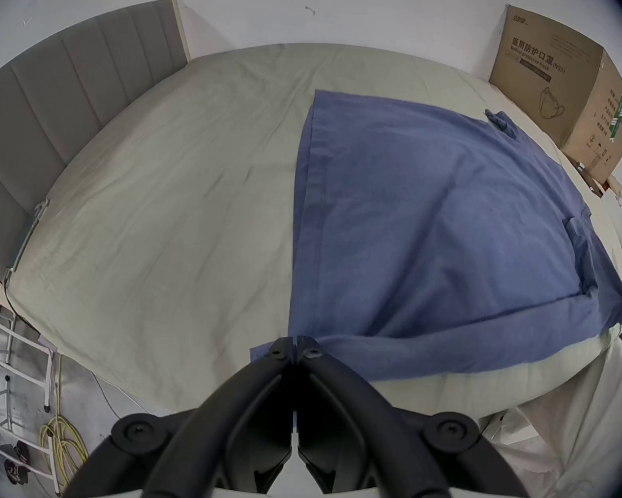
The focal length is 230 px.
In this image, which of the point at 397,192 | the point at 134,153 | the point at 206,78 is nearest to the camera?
the point at 397,192

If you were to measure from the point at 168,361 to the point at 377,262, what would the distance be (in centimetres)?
18.5

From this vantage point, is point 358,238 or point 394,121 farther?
point 394,121

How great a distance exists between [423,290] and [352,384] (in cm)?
12.9

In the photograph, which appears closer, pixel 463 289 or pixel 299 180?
pixel 463 289

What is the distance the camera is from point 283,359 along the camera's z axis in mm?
86

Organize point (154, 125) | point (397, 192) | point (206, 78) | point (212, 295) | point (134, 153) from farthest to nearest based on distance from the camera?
point (206, 78), point (154, 125), point (134, 153), point (397, 192), point (212, 295)

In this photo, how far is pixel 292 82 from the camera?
398 millimetres

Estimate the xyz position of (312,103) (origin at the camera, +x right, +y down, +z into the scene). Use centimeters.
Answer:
(0.7, -24.9, 33.7)

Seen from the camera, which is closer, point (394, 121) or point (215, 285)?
point (215, 285)

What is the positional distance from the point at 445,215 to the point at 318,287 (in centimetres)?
15.8

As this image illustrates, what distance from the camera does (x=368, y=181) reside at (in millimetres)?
236

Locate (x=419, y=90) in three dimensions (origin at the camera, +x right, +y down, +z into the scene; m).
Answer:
(0.262, -0.368, 0.412)

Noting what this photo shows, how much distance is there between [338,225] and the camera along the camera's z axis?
0.204 m

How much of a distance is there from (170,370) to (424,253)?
23.2 cm

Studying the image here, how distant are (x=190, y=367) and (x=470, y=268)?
0.249m

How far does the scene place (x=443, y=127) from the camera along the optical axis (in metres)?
0.320

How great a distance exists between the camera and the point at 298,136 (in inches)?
10.95

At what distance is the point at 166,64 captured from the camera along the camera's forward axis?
0.569m

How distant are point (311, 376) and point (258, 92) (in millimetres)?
471

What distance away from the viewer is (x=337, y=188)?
0.229 metres

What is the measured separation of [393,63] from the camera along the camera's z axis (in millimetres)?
554

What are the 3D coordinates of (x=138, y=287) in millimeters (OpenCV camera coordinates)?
(-158, 36, 166)
